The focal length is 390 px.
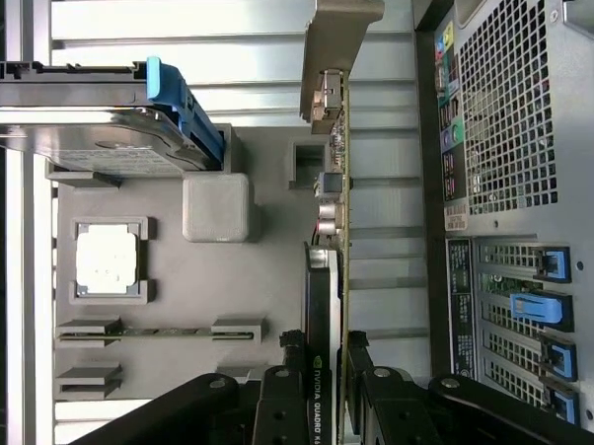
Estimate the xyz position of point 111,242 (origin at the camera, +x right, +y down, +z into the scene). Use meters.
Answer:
(-0.136, 0.015, 0.285)

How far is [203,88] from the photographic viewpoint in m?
0.315

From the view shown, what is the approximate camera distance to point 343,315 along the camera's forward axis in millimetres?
141

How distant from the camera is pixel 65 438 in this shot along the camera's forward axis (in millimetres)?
303

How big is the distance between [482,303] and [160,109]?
0.819 feet

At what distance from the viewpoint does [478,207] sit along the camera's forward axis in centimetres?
23.9

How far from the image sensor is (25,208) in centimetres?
30.8

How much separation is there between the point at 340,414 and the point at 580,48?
0.168 metres

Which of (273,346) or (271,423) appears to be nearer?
(271,423)

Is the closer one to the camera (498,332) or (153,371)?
(498,332)

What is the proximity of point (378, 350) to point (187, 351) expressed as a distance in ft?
0.485

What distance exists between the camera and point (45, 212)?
1.009ft

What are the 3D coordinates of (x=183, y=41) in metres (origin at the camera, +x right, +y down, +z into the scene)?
(-0.093, -0.147, 0.316)

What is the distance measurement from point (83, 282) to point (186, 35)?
0.210m

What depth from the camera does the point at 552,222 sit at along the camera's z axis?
170 mm

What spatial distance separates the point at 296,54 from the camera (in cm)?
31.5

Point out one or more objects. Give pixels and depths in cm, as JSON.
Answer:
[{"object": "open computer case", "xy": [501, 110], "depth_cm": 21.0}, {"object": "gpu", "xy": [331, 278], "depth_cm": 14.3}, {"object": "grey parts tray", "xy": [264, 278], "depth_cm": 30.3}]

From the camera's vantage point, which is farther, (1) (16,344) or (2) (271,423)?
(1) (16,344)
